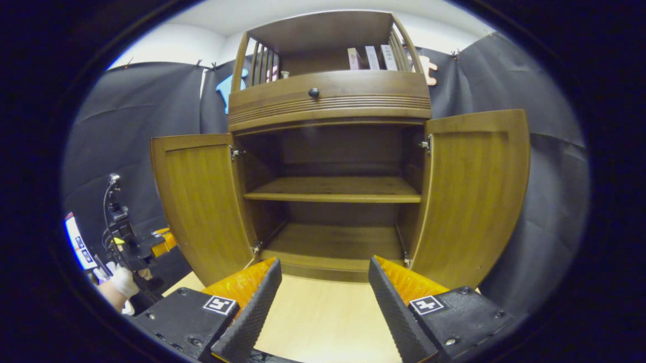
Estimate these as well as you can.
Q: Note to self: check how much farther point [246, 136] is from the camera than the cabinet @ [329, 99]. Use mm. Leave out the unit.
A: 144
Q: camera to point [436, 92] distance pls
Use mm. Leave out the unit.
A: 750
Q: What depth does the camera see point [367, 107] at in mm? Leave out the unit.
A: 369
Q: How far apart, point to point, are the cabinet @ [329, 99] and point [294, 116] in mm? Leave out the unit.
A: 100
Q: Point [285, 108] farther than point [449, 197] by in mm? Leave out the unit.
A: 136
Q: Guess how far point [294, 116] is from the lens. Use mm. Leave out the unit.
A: 412
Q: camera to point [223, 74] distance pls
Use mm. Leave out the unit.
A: 876
